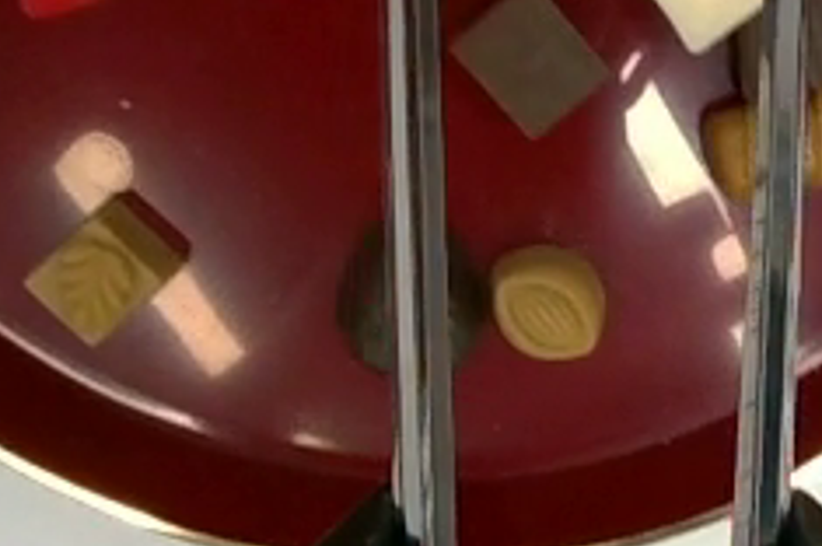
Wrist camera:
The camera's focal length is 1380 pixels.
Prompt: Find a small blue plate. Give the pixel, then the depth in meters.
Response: I can't spot any small blue plate.

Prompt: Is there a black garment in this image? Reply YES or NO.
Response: NO

Prompt: Give a pixel on the grey-brown square, and its distance along the optical axis in meters.
Response: <533, 54>, 0.26 m

Prompt: Where in the image do you see a tan ribbed round, and how far from the camera (in meters)?
Response: <547, 299>, 0.28 m

Prompt: Can you see the round glossy red plate? Reply YES or NO.
Response: YES

